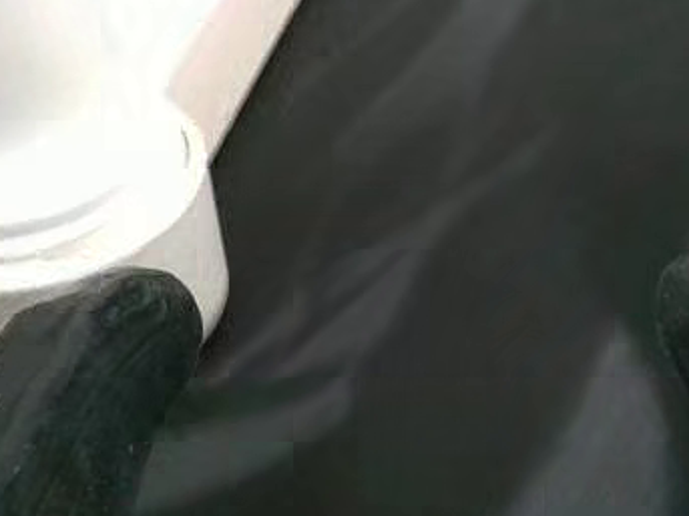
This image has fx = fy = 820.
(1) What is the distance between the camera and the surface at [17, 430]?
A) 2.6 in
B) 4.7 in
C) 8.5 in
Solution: A) 2.6 in
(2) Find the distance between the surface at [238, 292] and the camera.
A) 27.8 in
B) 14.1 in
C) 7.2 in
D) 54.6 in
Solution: C) 7.2 in
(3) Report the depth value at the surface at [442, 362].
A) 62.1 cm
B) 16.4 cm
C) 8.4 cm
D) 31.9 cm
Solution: B) 16.4 cm
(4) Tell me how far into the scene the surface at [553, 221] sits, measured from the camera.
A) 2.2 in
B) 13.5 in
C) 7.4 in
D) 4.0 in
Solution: C) 7.4 in
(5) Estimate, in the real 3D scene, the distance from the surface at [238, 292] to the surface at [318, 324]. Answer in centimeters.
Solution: 2.1 cm.
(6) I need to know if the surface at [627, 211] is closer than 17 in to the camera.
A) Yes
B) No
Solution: A) Yes
